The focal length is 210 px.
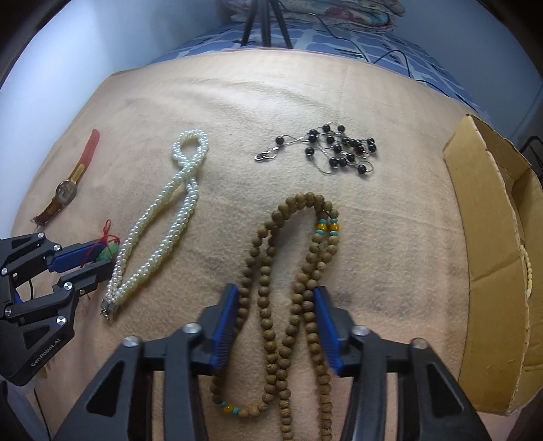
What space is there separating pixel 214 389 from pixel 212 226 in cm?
10.4

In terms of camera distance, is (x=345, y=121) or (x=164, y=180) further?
(x=345, y=121)

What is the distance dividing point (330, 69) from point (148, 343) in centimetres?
36.3

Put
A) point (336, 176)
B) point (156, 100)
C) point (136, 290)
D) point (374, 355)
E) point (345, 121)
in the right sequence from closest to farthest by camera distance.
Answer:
point (374, 355)
point (136, 290)
point (336, 176)
point (345, 121)
point (156, 100)

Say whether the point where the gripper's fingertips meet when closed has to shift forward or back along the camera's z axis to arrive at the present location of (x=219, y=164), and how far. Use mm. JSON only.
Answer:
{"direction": "forward", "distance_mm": 28}

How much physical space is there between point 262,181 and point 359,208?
7.2 centimetres

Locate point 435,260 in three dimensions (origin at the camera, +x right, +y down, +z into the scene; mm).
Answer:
(120, 18, 120)

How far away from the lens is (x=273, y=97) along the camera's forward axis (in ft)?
0.639

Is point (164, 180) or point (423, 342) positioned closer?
point (423, 342)

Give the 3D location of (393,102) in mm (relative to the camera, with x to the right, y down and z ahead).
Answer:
(156, -173, 198)

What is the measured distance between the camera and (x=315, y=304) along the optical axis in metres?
0.105

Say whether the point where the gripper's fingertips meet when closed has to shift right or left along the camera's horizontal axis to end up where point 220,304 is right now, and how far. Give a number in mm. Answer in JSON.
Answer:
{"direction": "left", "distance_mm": 26}

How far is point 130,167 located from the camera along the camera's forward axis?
166 millimetres

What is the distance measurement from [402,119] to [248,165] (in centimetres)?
19.4

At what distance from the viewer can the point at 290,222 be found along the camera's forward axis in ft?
0.442

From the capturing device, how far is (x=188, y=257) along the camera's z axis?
0.421ft

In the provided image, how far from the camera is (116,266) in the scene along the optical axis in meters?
0.122

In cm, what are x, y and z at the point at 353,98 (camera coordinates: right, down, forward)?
(9.6, -16.4, 19.6)

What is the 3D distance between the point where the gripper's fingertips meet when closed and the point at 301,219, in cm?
5.0

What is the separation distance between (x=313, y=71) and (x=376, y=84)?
0.095 m

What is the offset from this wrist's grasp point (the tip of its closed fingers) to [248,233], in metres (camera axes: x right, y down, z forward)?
(-0.017, -0.038, 0.004)

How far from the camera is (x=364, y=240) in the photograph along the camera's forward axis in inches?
5.07

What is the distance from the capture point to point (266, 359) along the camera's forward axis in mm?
102

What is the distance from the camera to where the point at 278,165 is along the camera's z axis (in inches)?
6.09

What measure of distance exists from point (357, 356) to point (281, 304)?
0.190ft

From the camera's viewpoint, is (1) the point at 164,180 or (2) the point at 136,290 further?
(1) the point at 164,180

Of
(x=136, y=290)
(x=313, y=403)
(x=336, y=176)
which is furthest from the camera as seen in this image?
(x=336, y=176)
